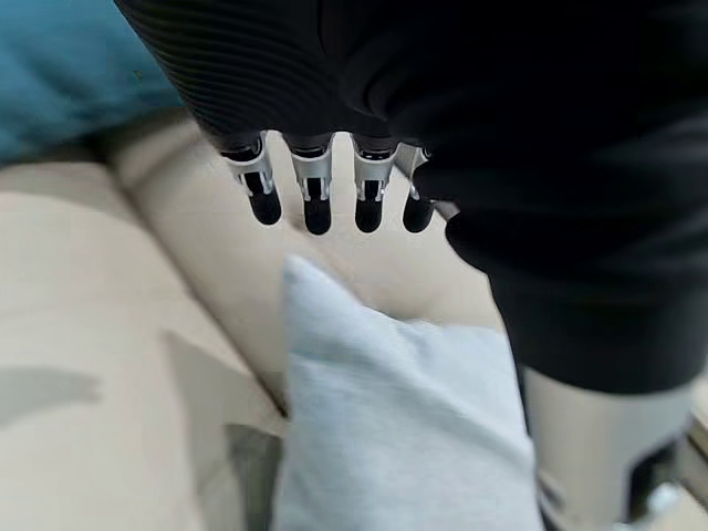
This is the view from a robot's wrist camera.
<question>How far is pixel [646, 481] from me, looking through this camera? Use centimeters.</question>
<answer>About 7.2 centimeters from the camera.</answer>
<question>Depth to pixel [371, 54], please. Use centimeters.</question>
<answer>5.8 centimeters.</answer>
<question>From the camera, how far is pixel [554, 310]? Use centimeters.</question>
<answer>It's about 6.3 centimeters away.</answer>
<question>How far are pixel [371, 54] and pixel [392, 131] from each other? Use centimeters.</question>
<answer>Straight line: 1.5 centimeters.</answer>
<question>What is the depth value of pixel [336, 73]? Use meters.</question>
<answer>About 0.074 meters from the camera.</answer>
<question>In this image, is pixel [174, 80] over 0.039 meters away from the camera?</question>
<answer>yes</answer>
